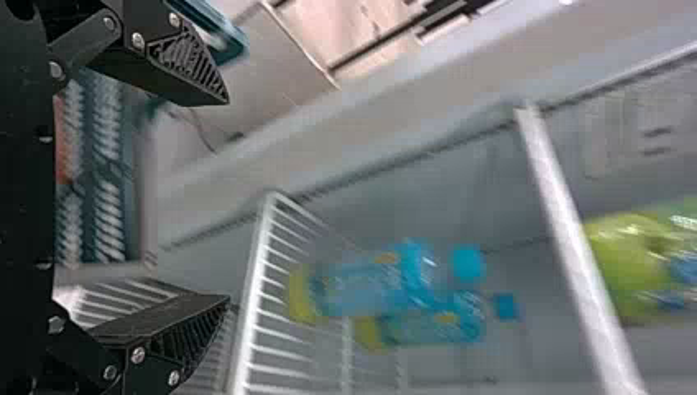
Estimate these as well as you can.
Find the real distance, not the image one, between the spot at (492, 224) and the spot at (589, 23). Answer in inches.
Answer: roughly 11.9 inches
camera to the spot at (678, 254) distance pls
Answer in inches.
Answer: It's roughly 8.3 inches from the lens.
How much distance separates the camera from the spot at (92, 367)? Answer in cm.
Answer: It's about 9.6 centimetres away.
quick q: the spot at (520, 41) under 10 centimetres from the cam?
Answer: No.
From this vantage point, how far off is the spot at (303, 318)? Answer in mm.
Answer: About 391 millimetres from the camera.
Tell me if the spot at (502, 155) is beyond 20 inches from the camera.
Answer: No.
